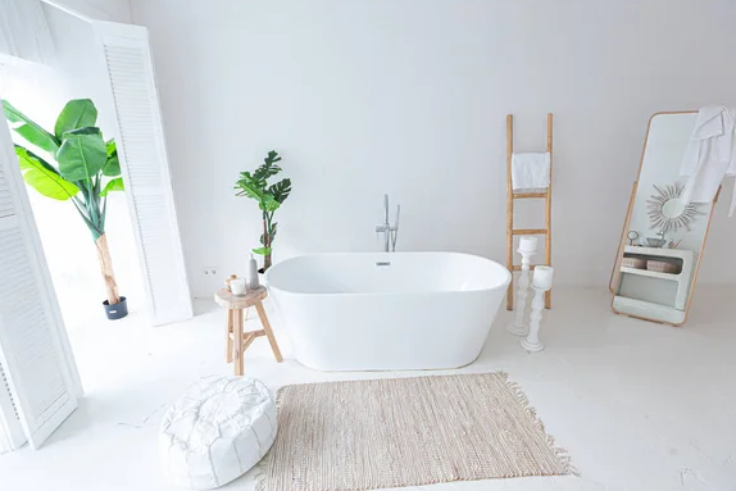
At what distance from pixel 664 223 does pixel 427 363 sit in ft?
6.53

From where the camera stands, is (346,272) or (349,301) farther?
(346,272)

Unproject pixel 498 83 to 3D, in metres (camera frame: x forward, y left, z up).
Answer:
(2.54, -0.97, 1.20)

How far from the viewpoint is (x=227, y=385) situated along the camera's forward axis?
1.58 metres

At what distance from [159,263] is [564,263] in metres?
3.25

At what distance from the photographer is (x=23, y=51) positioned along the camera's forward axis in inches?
81.6

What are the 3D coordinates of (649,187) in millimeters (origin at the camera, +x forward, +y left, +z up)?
(2430, -2012, 410)

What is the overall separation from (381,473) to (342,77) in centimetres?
245

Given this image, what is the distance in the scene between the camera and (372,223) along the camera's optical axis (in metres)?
2.79

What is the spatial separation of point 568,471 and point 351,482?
34.1 inches

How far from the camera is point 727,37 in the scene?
2478 millimetres

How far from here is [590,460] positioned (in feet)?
4.55

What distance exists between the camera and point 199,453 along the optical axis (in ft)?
4.14

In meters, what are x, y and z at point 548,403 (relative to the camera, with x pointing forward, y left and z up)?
(1.71, -0.91, -0.80)

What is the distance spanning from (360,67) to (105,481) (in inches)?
107

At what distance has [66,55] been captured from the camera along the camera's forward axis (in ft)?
7.60

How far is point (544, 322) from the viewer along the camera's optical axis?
2478 millimetres

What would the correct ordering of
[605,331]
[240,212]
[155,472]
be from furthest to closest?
[240,212] → [605,331] → [155,472]

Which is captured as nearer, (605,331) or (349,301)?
(349,301)

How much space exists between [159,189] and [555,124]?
2968 mm

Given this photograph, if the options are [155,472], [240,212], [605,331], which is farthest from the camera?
[240,212]

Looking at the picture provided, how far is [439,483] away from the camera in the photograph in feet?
4.28

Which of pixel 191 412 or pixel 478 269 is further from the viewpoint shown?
pixel 478 269
